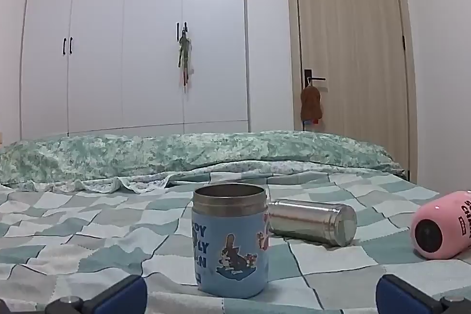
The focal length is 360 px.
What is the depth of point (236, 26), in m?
2.214
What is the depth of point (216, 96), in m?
2.271
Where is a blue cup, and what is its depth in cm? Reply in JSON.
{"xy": [230, 233], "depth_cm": 33.4}
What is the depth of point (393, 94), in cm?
238.4
